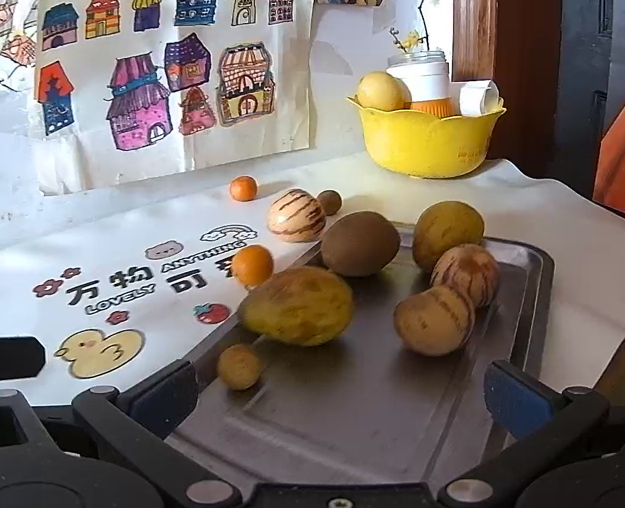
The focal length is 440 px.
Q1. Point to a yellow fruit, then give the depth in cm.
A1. x=382, y=90, 49.9cm

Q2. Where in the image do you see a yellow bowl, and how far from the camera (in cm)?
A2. x=425, y=146, 51.1cm

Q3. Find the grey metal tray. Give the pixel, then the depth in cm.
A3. x=395, y=418, 23.1cm

